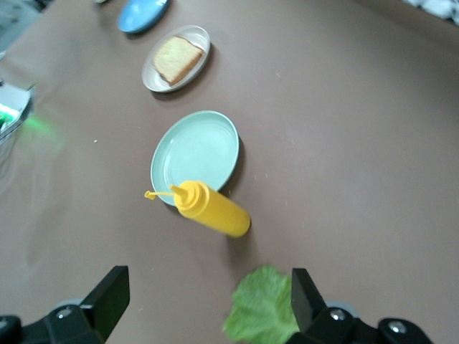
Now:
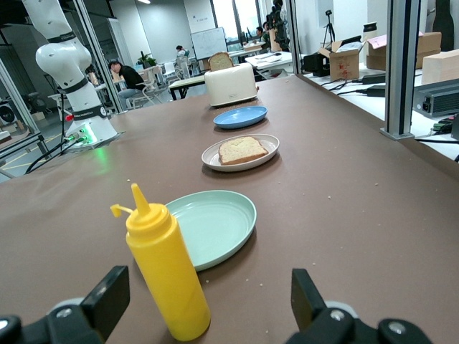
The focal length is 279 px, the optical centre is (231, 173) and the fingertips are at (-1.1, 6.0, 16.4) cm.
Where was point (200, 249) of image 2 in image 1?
[207, 172]
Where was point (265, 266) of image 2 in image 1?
[261, 160]
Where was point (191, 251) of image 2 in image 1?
[204, 178]
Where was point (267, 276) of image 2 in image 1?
[267, 167]
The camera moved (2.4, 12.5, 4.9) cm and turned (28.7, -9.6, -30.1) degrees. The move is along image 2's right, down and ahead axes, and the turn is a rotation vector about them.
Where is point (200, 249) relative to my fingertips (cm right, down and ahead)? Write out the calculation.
In image 1: (207, 172)
Lens distortion: small
With the camera's turn undone = (207, 172) rotated by (-28.7, 9.6, 30.1) degrees = (217, 316)
Disparity in y = 316 − 249 = 67 px
Pixels from centre = 316 − 173 = 143 px
Depth = (focal length × move down − pixels from centre × move ahead) / disparity = (279 × 12.5 − 143 × 4.9) / 67 = (3487.5 − 700.7) / 67 = 2786.8 / 67 = 41.6 cm
Right of the camera = (x − centre x) × depth / focal length = (200 − 231) × 41.6 / 279 = -4.6 cm
Down from the camera = (y − centre y) × depth / focal length = (249 − 173) × 41.6 / 279 = 11.3 cm
From the fingertips = (right, down, depth) − fingertips = (-4.6, 11.3, 41.6) − (-1.1, 6.0, 16.4) = (-3.5, 5.3, 25.2) cm
Between the fingers? no
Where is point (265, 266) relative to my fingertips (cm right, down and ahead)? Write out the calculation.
In image 1: (261, 160)
Lens distortion: small
With the camera's turn undone = (261, 160) rotated by (-28.7, 9.6, 30.1) degrees = (278, 339)
Disparity in y = 339 − 266 = 73 px
Pixels from centre = 339 − 173 = 166 px
Depth = (focal length × move down − pixels from centre × move ahead) / disparity = (279 × 12.5 − 166 × 4.9) / 73 = (3487.5 − 813.4) / 73 = 2674.1 / 73 = 36.6 cm
Right of the camera = (x − centre x) × depth / focal length = (265 − 231) × 36.6 / 279 = 4.5 cm
Down from the camera = (y − centre y) × depth / focal length = (266 − 173) × 36.6 / 279 = 12.2 cm
From the fingertips = (right, down, depth) − fingertips = (4.5, 12.2, 36.6) − (-1.1, 6.0, 16.4) = (5.6, 6.2, 20.2) cm
Between the fingers? no
